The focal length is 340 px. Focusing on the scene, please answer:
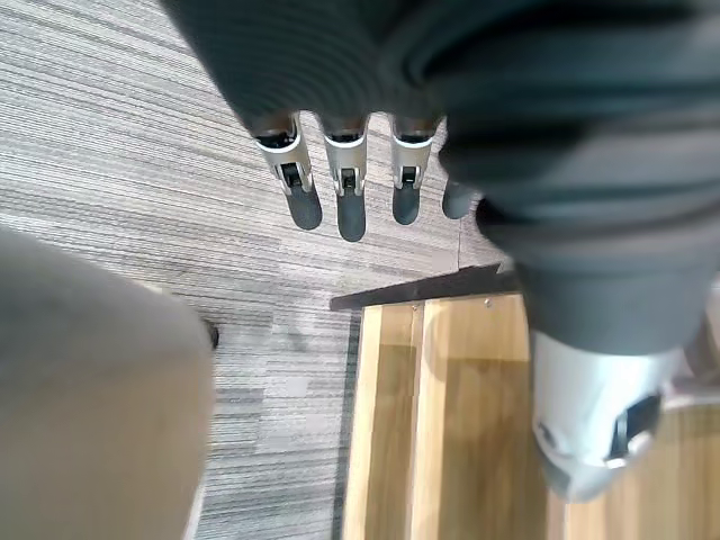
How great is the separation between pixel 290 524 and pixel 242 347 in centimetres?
29.4

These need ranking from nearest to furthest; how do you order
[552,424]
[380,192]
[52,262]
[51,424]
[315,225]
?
[552,424], [51,424], [52,262], [315,225], [380,192]

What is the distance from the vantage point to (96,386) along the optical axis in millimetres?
111

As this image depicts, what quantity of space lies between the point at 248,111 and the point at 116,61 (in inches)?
23.53

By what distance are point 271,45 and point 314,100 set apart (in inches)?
0.62

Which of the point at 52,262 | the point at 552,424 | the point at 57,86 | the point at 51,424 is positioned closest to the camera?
the point at 552,424

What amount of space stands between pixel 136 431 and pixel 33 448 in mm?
33

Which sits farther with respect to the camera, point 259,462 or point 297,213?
point 259,462

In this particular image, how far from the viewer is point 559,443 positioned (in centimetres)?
7.3

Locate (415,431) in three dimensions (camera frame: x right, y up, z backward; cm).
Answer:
(5.2, -17.0, -37.5)

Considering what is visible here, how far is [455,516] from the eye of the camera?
0.344 meters

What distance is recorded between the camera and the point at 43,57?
0.453m

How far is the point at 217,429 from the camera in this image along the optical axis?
1.652ft

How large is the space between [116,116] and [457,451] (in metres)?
0.630

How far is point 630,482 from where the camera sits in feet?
0.735

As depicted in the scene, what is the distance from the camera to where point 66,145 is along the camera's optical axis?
45.9 centimetres

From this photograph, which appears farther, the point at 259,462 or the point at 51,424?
the point at 259,462

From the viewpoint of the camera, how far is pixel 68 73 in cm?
46.6

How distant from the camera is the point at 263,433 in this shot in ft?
1.743

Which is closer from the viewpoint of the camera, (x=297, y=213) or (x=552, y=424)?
(x=552, y=424)

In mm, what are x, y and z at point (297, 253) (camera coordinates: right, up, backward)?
(-123, 43, -583)

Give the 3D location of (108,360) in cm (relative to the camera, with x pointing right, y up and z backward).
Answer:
(-9.2, -2.9, -11.9)

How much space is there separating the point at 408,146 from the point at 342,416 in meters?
0.547
